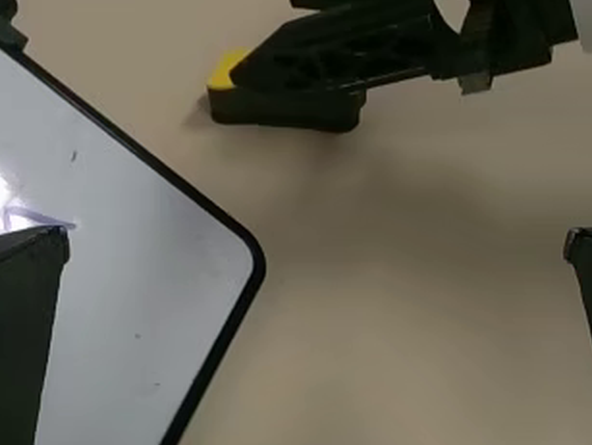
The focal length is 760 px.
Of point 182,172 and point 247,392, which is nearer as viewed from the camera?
point 247,392

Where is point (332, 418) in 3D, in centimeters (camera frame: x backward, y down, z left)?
(-22.7, 5.8, -1.1)

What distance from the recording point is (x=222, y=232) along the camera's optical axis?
270 mm

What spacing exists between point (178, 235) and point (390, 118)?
0.140m

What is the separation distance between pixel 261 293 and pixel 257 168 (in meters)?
0.079

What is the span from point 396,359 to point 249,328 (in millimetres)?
49

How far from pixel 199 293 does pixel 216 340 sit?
0.016m

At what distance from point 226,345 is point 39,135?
92 mm

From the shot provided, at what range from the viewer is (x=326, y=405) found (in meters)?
0.231

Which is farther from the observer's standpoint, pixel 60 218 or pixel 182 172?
pixel 182 172

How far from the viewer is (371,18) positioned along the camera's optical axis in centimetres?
25.6

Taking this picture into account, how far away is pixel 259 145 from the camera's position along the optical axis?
34.7cm

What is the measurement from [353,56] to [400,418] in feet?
0.401

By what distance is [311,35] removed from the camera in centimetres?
27.1

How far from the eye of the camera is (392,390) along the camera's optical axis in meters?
0.235

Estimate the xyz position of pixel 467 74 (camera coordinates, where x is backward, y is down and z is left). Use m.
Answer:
(-0.258, -0.050, -0.058)

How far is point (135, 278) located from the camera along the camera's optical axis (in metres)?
0.239

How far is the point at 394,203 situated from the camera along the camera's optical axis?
303 millimetres

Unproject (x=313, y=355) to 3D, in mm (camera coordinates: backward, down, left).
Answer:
(-246, 42, -5)

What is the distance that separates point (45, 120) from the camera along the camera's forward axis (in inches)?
9.79
